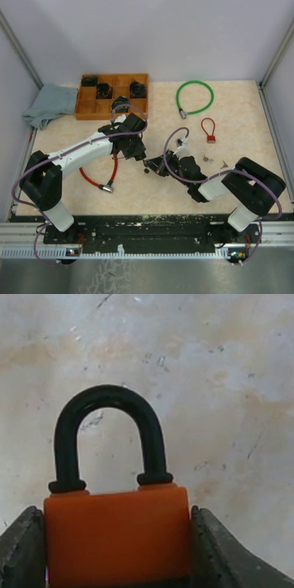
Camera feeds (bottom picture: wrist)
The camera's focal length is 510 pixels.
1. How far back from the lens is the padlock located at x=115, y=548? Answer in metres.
That's 0.139 metres.
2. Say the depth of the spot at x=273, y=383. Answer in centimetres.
It's about 24.9 centimetres away.
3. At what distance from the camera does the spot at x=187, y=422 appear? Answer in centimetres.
Looks like 24.1 centimetres.
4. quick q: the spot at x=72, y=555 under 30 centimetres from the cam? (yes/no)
Yes.
